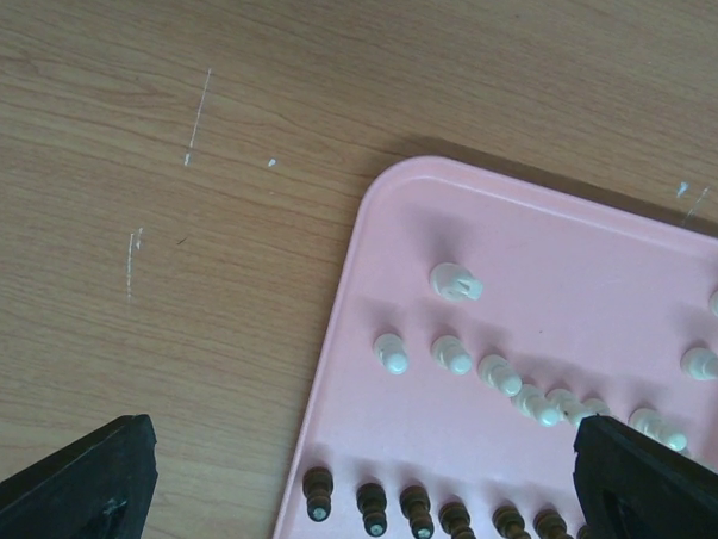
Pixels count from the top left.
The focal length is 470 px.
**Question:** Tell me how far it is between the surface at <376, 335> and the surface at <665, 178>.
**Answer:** 17.2 cm

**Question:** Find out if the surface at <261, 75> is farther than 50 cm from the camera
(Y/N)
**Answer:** N

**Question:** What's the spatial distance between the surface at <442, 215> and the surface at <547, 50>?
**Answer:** 9.8 cm

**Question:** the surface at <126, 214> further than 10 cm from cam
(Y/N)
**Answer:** Y

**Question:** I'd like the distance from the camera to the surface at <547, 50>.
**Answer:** 23.2 cm

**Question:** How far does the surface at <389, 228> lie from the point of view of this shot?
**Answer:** 23.0 cm

